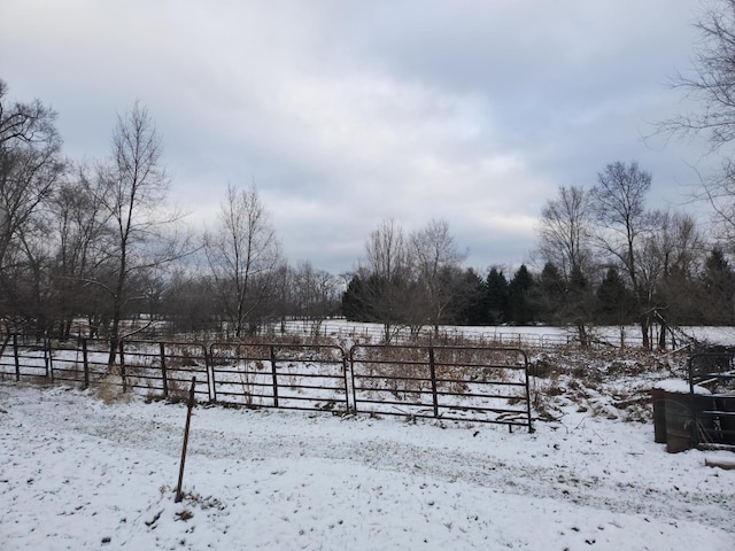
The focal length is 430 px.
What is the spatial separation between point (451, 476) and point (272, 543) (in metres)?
2.51

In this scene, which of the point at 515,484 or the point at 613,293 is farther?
the point at 613,293

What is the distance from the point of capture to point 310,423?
814 centimetres

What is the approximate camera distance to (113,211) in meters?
15.1

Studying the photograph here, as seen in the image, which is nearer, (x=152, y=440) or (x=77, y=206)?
(x=152, y=440)

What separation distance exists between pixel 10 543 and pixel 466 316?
6209 centimetres

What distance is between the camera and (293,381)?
10.5 m

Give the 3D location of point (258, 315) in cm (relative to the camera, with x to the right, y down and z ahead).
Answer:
(-745, 272, 2928)

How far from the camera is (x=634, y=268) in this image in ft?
101

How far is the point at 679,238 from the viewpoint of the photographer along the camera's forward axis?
29688mm

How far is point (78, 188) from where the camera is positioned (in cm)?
2297

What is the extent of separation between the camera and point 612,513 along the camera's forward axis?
4.62 meters

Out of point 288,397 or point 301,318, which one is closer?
point 288,397

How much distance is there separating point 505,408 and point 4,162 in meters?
23.7

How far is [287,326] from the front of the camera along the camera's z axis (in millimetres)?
49344

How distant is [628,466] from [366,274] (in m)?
34.0

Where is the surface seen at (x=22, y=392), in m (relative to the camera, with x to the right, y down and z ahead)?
(-8.95, 3.02, 11.06)

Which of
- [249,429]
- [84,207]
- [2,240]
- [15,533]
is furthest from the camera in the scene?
[84,207]

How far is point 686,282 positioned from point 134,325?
88.2 ft

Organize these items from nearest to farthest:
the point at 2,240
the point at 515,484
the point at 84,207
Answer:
the point at 515,484 < the point at 2,240 < the point at 84,207

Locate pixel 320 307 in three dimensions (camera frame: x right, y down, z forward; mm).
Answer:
(-5992, 4069, 54969)

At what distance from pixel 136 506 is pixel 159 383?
745 cm

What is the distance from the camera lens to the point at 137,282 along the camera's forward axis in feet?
60.6
